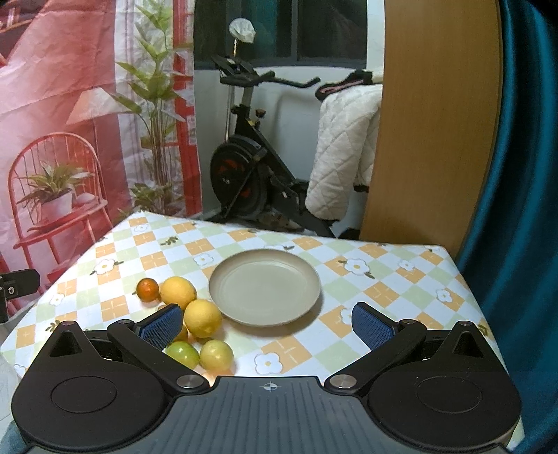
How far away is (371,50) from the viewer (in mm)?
919

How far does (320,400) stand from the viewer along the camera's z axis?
0.051 m

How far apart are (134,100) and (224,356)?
1.032m

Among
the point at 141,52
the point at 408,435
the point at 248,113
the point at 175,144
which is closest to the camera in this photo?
the point at 408,435

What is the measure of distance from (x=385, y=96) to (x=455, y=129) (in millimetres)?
198

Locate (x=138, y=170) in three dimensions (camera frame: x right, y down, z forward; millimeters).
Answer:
(-567, -323, 1010)

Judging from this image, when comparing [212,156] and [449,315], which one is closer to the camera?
[449,315]

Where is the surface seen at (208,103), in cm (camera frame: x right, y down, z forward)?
(-37.9, -90.2, 146.8)

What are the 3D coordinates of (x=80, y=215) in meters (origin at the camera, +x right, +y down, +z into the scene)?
(-0.765, -0.116, 0.860)

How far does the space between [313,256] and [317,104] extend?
3.455 ft

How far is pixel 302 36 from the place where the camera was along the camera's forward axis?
1.216 meters

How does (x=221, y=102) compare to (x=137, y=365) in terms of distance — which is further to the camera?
(x=221, y=102)

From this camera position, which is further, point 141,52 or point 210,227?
point 141,52

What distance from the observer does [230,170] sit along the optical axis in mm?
1466

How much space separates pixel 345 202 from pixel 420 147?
1.311ft

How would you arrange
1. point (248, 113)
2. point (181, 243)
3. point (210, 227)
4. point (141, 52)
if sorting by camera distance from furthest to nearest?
point (248, 113), point (141, 52), point (210, 227), point (181, 243)

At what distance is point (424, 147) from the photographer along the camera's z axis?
1.755ft

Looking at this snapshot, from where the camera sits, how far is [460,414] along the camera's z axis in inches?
1.41

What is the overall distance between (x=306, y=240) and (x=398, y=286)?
0.244 metres

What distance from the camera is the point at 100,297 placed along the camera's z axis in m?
0.432

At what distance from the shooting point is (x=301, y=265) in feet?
1.633

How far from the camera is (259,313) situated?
1.380 ft

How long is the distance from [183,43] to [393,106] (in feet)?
3.117
